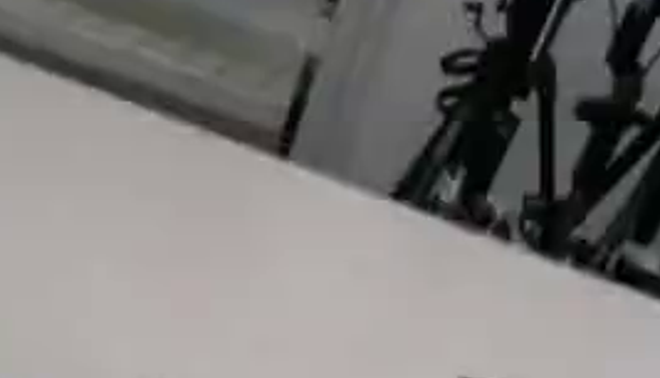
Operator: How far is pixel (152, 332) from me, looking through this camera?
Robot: About 15.7 inches
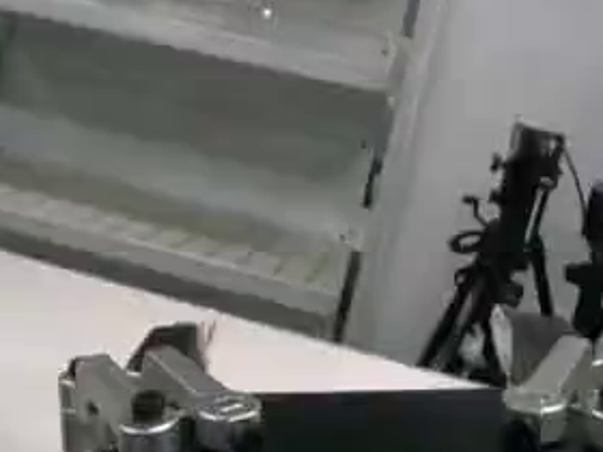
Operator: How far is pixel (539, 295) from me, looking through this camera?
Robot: About 49.7 inches
